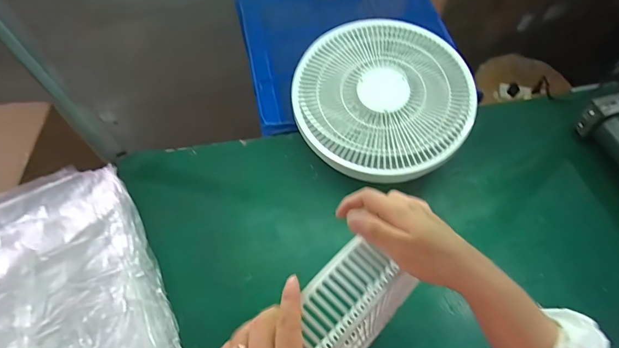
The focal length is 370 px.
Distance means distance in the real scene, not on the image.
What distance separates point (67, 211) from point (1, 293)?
0.18 meters

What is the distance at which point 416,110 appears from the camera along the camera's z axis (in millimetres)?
714

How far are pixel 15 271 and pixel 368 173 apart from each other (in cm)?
63.2

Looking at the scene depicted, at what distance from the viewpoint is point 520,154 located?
801mm

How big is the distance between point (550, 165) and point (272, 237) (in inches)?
24.18

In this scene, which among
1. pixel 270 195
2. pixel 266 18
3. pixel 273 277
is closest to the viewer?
pixel 273 277

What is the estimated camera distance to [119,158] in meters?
0.79

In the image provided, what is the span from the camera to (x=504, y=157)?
2.618 feet

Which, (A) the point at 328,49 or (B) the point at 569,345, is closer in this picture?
(B) the point at 569,345

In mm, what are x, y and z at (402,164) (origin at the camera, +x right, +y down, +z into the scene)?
(167, -17, 669)

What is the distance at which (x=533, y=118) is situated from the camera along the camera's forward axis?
0.80 m

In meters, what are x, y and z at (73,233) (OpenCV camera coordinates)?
(-0.450, 0.113, 0.729)

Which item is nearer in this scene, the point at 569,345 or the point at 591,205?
the point at 569,345

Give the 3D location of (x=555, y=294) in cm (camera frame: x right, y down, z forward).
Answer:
(45.7, 22.4, 68.0)

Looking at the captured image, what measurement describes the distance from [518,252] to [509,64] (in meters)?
0.73

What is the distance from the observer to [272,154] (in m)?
0.82

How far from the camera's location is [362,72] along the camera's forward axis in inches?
29.62

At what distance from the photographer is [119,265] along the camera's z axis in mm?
692

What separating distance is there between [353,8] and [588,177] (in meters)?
0.73

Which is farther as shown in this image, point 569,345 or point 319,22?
point 319,22

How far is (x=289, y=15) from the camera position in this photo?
3.477ft

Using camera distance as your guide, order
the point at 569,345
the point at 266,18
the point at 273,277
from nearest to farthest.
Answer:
the point at 569,345 → the point at 273,277 → the point at 266,18

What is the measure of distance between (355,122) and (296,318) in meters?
0.47
